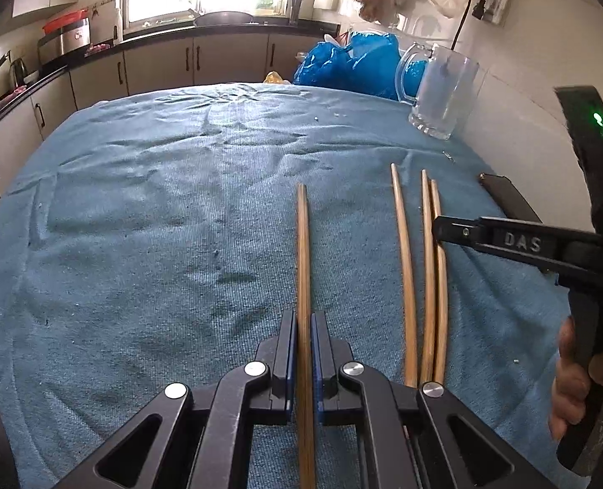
Compare the depth of point [148, 187] and point [223, 396]; which is closer to the camera? Answer in a sentence.
Of point [148, 187] and point [223, 396], the camera is closer to point [223, 396].
Between point [263, 71] and point [438, 260], which is nearer the lens? Answer in a sentence.
Of point [438, 260] and point [263, 71], the one in front from the camera's view is point [438, 260].
Find which of point [469, 179] and point [118, 93] lies farther from the camera. Answer in a sentence.
Seen from the camera, of point [469, 179] and point [118, 93] the further one is point [118, 93].
How long would a straight line from point [118, 93] to point [148, 187] be? Answer in a sentence.
Going straight from point [118, 93] to point [148, 187] covers 133.7 centimeters.
Estimate the camera's range to point [153, 250]. Answer in a sentence.
Point [153, 250] appears at a camera distance of 14.1 centimeters.
Give me the direct distance from point [223, 396] to point [438, 260]. Tell me briefly.
Straight-line distance, point [223, 396] to point [438, 260]: 16.7 centimeters.
Straight-line distance, point [469, 179] to point [263, 71]? Answer in a sentence.
Going straight from point [469, 179] to point [263, 71] covers 119.2 centimeters.
